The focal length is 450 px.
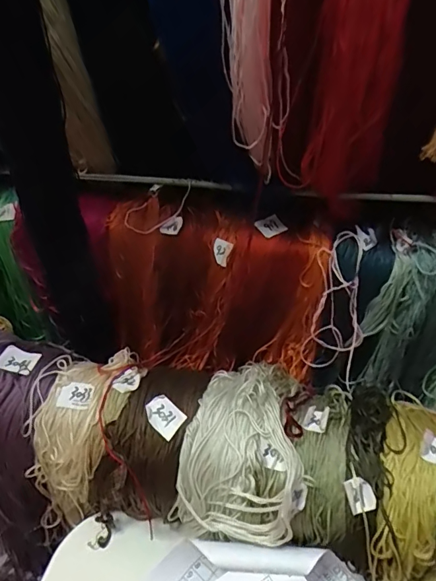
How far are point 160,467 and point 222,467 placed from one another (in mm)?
43

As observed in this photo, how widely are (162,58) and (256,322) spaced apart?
25.9 cm

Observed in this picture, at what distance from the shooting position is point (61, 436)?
31.4cm

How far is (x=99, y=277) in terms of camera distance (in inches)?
18.91

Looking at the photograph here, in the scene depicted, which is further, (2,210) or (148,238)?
(2,210)

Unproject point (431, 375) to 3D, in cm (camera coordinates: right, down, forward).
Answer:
(19.6, 7.8, 40.9)

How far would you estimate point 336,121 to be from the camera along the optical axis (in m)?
0.305

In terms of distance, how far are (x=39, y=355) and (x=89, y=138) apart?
0.199m

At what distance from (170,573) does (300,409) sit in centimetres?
14.2

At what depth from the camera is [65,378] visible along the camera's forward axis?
1.103 ft

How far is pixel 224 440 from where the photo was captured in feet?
0.950

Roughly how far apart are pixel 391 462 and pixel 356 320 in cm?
14.2

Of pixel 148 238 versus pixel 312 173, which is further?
pixel 148 238

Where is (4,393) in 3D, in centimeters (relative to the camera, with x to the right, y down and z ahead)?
(-15.5, 7.5, 32.4)

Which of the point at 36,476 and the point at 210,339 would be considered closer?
the point at 36,476

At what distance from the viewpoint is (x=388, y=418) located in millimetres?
296

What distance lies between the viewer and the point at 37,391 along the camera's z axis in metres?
0.330

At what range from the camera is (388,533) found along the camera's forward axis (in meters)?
0.264

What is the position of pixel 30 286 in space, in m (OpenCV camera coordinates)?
(-0.210, -0.005, 0.500)

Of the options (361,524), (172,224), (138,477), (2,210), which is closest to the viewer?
(361,524)

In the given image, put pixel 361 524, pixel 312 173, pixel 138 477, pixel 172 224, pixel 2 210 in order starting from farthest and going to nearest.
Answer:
pixel 2 210
pixel 172 224
pixel 312 173
pixel 138 477
pixel 361 524

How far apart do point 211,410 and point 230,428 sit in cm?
1.8

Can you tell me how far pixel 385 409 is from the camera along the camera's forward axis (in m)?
0.300
